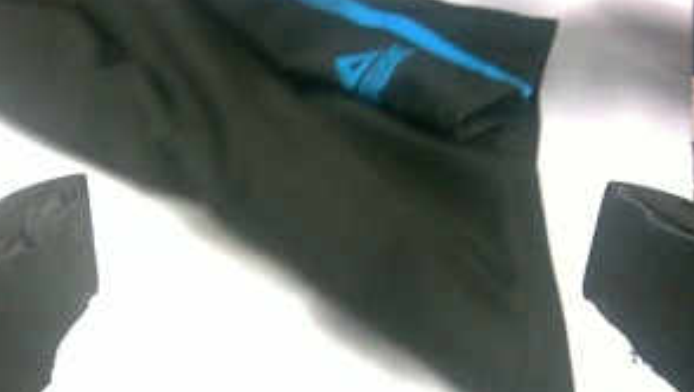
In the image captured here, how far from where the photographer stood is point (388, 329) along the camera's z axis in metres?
0.184

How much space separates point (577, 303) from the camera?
0.700 feet

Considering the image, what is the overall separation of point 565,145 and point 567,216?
44mm

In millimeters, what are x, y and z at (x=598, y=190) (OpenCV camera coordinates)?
(116, -3, 252)

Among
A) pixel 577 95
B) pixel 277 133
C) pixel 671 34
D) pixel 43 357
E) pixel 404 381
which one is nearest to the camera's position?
pixel 43 357

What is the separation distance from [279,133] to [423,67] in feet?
0.287

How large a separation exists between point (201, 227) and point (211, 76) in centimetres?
7.8

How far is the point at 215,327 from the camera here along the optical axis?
17.2 centimetres

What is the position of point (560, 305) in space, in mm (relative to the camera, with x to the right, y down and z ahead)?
(80, 41, 204)

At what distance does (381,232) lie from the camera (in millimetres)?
194

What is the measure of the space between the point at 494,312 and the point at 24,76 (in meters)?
0.209

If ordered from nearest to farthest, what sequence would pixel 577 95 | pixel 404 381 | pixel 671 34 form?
pixel 404 381
pixel 577 95
pixel 671 34

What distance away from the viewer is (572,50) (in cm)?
31.2

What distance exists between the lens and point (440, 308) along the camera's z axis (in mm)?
182

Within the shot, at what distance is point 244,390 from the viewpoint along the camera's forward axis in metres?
0.163

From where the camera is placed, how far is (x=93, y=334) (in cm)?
16.0

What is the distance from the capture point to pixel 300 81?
24.0 cm

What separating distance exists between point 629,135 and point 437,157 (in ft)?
0.393

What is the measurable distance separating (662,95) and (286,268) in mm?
246

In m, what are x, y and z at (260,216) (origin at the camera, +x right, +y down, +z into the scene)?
(-0.033, 0.007, 0.191)

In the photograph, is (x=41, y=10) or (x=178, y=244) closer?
(x=178, y=244)

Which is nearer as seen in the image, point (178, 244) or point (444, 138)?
point (178, 244)

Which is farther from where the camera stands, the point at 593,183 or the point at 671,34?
the point at 671,34
